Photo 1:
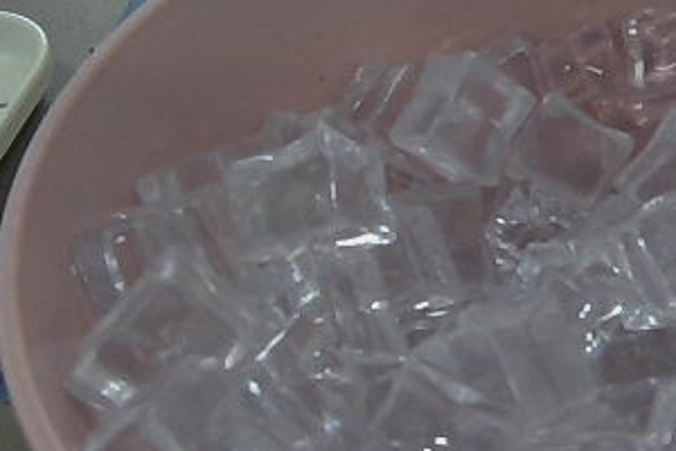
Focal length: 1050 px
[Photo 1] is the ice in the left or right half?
right
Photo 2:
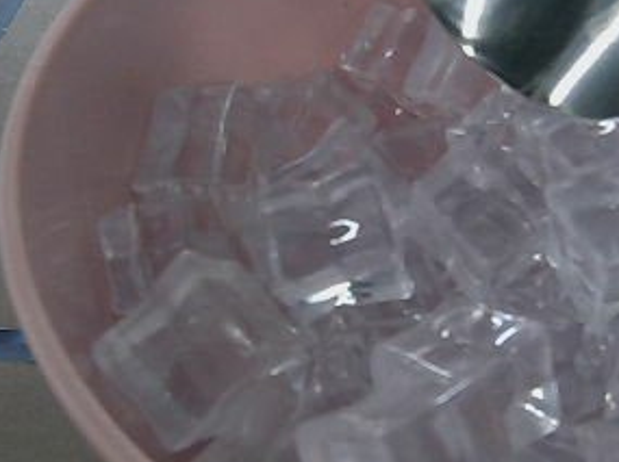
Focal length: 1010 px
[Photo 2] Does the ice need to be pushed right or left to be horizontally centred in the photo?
right
